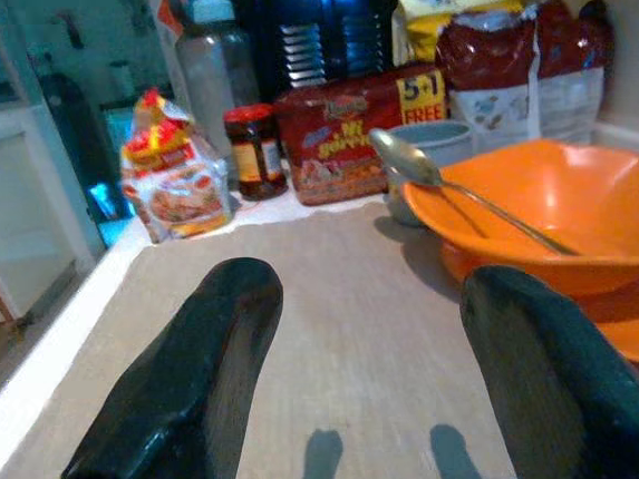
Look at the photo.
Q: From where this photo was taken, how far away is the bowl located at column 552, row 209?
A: 13.8 inches
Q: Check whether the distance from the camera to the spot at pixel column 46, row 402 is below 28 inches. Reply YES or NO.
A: YES
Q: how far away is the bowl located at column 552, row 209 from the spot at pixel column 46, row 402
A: 15.0 inches
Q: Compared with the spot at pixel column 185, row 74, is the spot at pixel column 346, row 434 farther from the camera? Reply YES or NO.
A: NO
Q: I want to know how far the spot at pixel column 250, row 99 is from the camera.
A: 23.2 inches
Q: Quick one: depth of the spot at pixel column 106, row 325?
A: 14.1 inches
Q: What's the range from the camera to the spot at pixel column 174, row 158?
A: 18.8 inches
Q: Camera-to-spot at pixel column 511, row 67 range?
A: 18.0 inches
